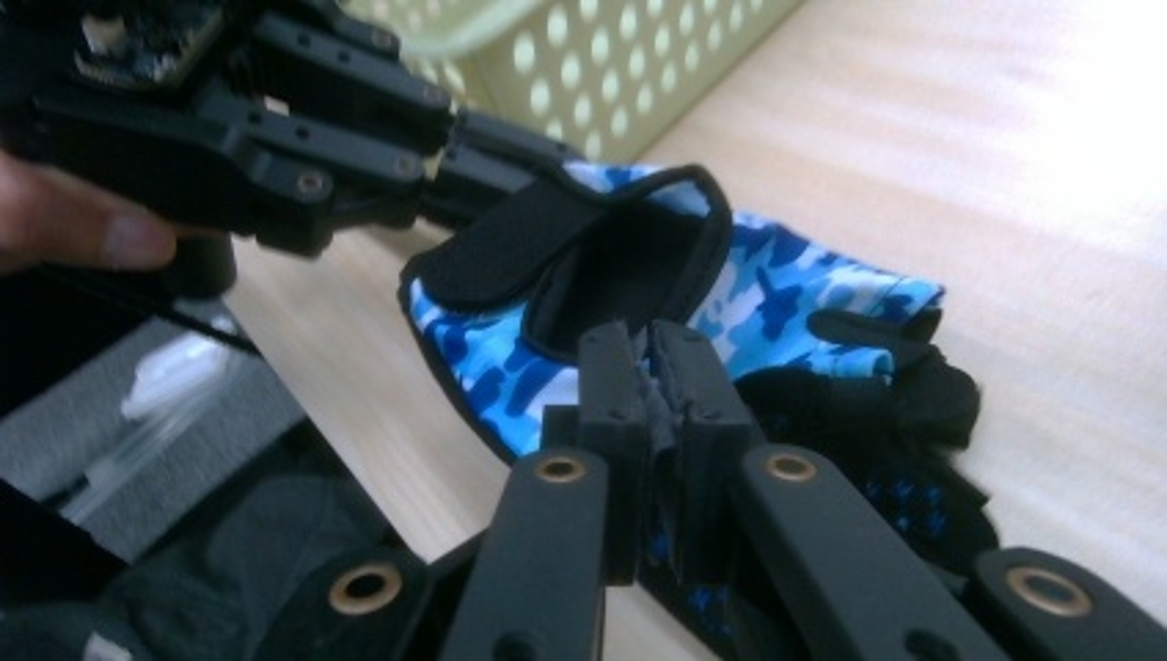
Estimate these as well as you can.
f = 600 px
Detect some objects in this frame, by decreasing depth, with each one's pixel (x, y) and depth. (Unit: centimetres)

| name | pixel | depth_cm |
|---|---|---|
| black fabric | [213, 590] | 29.5 |
| green plastic basket | [606, 78] | 21.0 |
| black fabric | [893, 439] | 13.1 |

